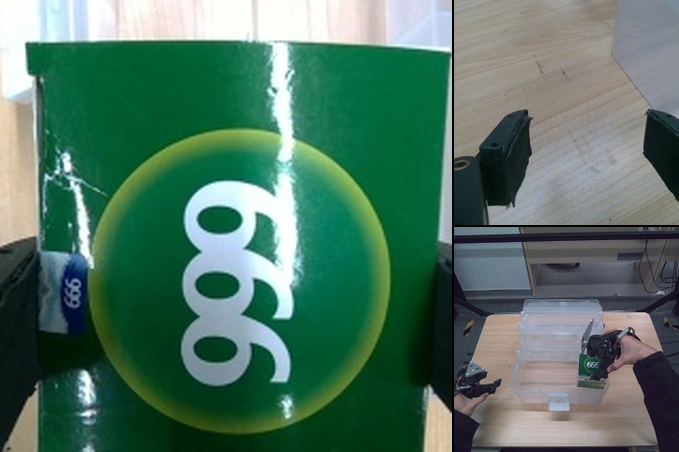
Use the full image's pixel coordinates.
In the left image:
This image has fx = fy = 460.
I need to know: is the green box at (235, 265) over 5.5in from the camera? no
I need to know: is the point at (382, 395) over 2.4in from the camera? yes
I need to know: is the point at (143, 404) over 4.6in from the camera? no
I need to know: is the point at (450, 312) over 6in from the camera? no
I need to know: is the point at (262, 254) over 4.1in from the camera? no
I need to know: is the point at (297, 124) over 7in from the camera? no
